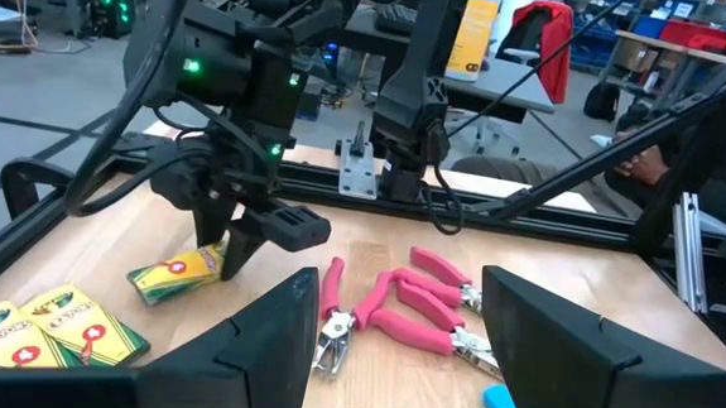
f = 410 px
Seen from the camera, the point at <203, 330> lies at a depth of 13.1 in.
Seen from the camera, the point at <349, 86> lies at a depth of 148.4 in.
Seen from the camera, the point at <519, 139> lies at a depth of 139.8 in.
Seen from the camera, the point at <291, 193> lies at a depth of 20.7 in.
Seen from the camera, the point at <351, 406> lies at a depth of 11.8 in.
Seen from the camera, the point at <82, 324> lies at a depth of 11.8 in.
